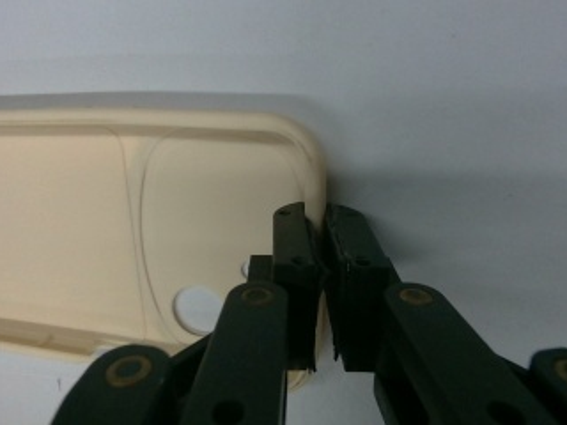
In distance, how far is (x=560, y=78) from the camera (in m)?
0.089

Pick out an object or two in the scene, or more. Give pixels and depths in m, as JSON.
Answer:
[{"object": "case", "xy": [85, 239], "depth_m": 0.126}]

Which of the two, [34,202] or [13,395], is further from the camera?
[13,395]

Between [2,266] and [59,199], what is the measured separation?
39 millimetres

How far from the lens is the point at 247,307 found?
0.215 feet

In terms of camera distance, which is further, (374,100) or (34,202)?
(34,202)

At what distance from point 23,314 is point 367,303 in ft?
0.438

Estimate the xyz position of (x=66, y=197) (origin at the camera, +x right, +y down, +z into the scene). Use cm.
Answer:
(-7.0, -0.5, 12.4)

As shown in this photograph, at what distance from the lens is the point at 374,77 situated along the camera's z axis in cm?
9.7

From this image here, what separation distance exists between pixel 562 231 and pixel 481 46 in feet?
0.166

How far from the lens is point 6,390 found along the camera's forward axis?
0.156 metres

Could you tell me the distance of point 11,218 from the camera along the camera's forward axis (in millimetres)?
131

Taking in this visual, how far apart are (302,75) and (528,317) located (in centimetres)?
9.0

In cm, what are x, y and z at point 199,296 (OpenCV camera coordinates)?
(-2.7, 2.7, 12.3)

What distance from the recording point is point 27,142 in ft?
0.399

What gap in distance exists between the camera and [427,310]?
0.066 m

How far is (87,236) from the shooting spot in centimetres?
12.6

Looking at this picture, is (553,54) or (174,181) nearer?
(553,54)
